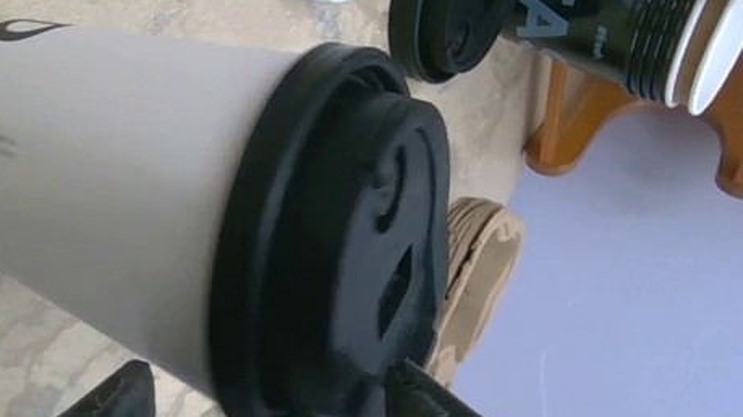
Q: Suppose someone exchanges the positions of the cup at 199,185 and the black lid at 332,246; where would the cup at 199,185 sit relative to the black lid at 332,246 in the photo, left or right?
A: right
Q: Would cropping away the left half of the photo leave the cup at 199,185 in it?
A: no
